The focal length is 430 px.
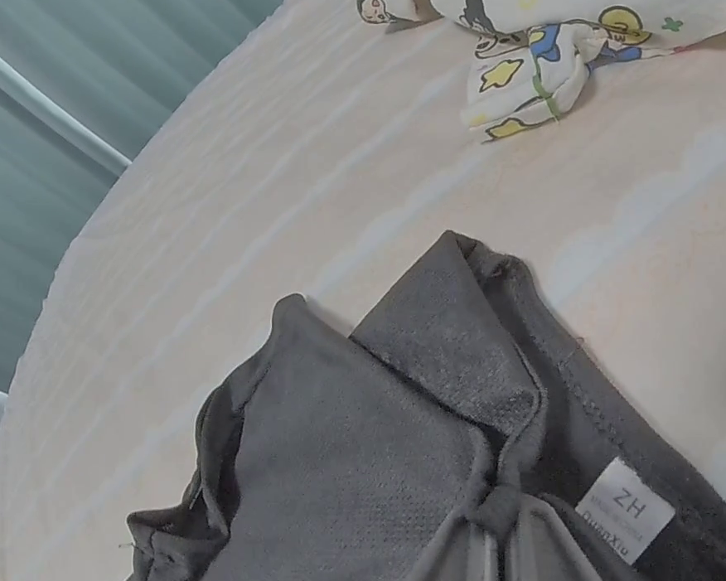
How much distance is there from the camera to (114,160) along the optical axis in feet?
4.895

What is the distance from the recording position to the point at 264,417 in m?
0.183

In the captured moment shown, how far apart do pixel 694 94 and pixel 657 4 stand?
3.7 centimetres

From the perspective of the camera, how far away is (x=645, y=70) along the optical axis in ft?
0.442

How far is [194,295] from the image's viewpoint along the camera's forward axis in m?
0.319

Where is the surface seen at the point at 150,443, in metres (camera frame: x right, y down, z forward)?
(-0.141, 0.096, 0.269)

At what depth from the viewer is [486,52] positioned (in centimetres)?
20.4

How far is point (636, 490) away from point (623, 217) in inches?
3.22

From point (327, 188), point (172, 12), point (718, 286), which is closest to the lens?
point (718, 286)

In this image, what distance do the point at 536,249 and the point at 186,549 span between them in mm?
184

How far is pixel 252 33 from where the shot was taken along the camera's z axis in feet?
3.106

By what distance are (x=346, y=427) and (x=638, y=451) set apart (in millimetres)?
93

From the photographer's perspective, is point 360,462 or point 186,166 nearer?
point 360,462

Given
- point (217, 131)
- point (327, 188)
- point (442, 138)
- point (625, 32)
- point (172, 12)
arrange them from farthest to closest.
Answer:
point (172, 12) → point (217, 131) → point (327, 188) → point (442, 138) → point (625, 32)

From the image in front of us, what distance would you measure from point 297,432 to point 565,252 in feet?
0.387

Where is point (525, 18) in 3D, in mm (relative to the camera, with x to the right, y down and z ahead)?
(66, -123, 163)

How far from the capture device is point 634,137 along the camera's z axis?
0.126 meters

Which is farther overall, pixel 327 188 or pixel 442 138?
pixel 327 188

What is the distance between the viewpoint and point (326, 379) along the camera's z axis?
164 millimetres

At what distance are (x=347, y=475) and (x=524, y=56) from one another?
0.606ft

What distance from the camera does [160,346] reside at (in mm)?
324

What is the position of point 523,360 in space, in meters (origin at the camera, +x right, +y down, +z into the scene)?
(0.043, 0.020, 0.110)
